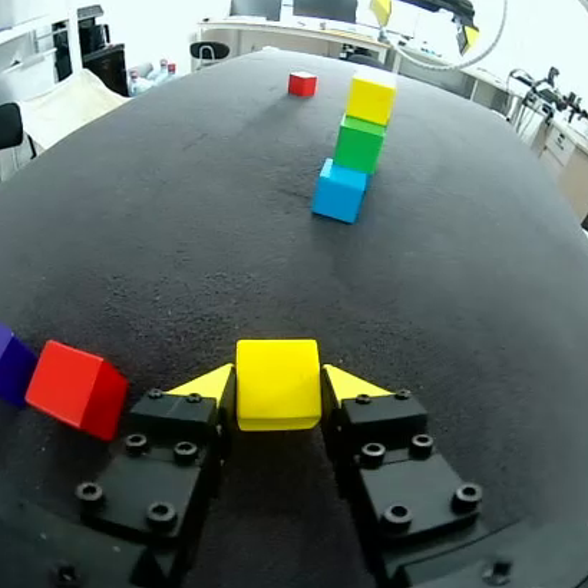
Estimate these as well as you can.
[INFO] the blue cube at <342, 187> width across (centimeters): 3
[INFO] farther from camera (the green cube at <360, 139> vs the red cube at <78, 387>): green cube
